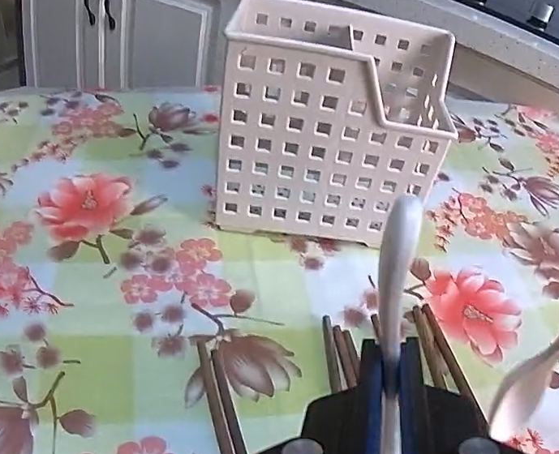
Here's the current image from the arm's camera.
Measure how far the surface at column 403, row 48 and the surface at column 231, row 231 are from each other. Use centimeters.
~17.9 centimeters
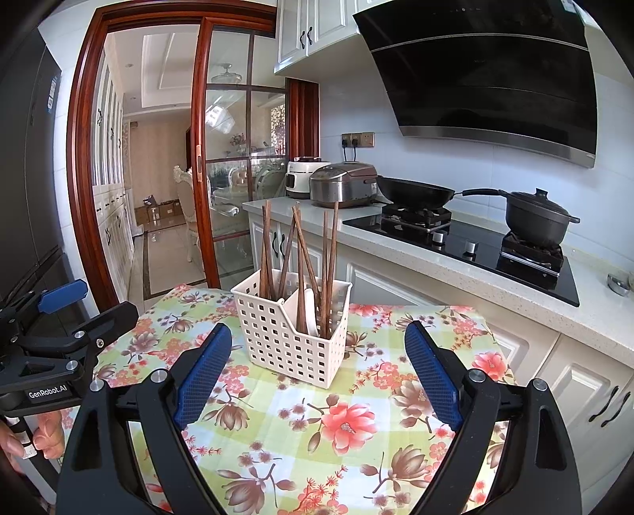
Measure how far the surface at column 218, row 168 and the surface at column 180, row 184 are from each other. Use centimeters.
~113.9 centimeters
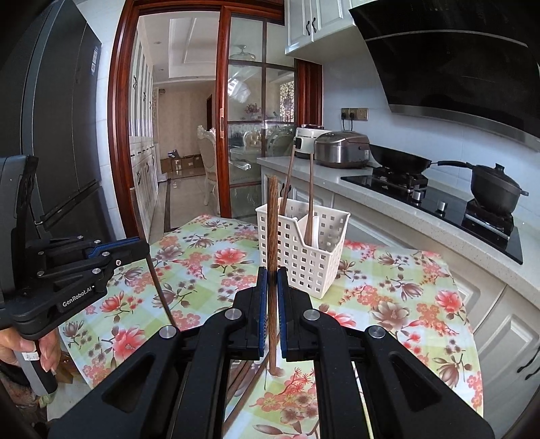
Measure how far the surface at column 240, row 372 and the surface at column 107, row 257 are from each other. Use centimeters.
~22.3 centimeters
